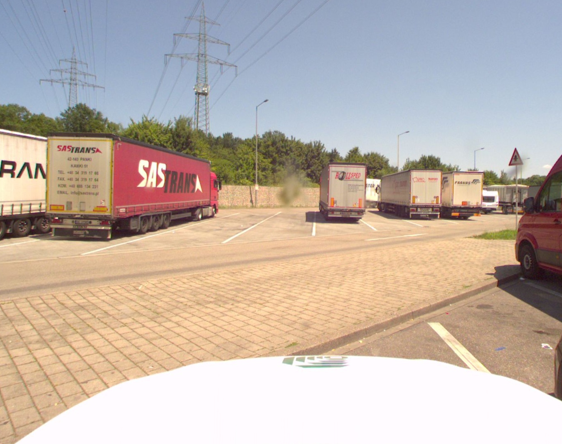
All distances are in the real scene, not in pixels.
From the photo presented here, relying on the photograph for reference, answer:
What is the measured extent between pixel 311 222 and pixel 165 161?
1085 cm

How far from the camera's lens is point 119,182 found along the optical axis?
15986 mm

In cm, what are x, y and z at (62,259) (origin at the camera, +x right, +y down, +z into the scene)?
(-613, 101, 1196)

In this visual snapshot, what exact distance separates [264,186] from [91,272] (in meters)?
41.6

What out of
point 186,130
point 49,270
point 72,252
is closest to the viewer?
point 49,270

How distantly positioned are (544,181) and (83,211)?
14981 mm

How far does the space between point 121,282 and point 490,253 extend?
9115 millimetres

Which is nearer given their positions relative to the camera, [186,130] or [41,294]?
[41,294]

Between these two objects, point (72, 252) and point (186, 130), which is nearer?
point (72, 252)

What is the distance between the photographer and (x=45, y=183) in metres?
17.9

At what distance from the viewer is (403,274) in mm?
7770

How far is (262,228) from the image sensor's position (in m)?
22.0

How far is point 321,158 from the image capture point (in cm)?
6109

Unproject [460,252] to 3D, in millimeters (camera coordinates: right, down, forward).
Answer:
(4947, 830, 10778)

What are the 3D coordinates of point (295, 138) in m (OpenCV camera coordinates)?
(2.32, -12.06, 58.42)

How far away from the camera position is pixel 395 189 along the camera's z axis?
121ft

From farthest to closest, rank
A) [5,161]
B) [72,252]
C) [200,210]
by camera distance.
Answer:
[200,210] → [5,161] → [72,252]

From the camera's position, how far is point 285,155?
57285 mm

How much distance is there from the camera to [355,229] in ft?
73.5

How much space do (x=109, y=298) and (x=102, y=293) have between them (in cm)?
47

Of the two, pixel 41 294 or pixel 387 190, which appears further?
pixel 387 190

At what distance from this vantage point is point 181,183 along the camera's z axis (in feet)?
74.7

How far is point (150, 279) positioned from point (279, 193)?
44018 mm
